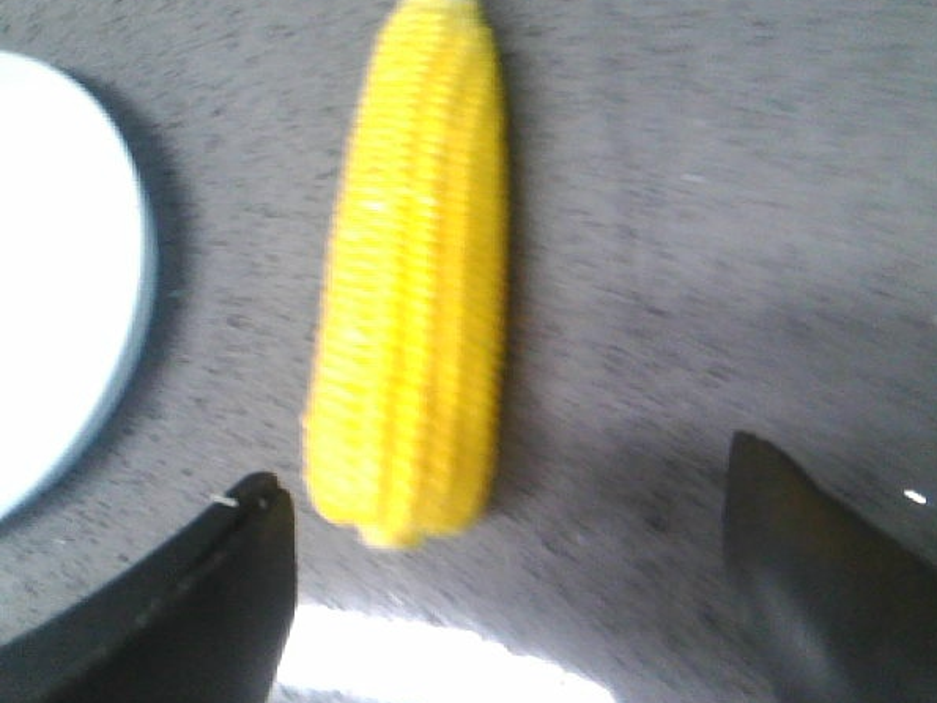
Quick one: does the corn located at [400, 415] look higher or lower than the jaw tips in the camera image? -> In the camera image, the corn located at [400, 415] appears higher than the jaw tips.
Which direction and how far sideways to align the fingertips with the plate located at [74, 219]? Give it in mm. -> Roughly 155 mm to the left.
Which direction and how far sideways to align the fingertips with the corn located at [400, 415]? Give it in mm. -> Roughly 28 mm to the left.
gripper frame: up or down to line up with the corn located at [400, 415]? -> It's down.
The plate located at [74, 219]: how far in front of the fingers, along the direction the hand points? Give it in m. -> 0.173 m.
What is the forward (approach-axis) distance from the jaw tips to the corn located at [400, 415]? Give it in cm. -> About 7.6 cm.
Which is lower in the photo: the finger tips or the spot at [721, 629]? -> The spot at [721, 629] is lower in the photo.
